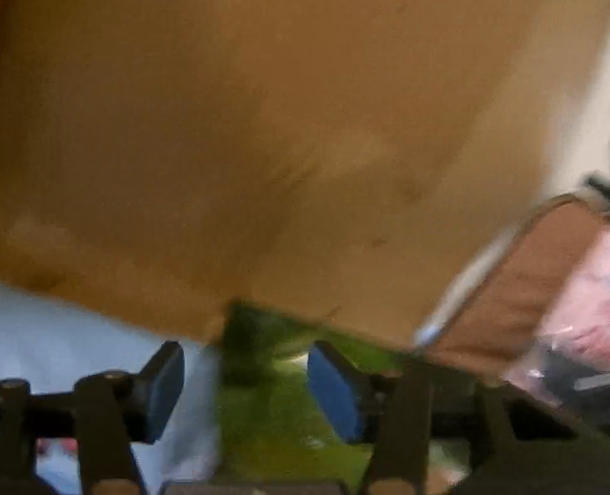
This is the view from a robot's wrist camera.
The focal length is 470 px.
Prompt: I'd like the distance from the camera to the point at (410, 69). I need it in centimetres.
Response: 28 centimetres

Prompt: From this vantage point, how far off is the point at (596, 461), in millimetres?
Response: 62 millimetres

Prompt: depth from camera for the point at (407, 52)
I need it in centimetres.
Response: 27 centimetres

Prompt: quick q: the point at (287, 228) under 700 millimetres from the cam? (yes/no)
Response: yes

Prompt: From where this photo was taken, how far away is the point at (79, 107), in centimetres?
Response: 26 centimetres

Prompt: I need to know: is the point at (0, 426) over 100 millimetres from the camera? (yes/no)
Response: no

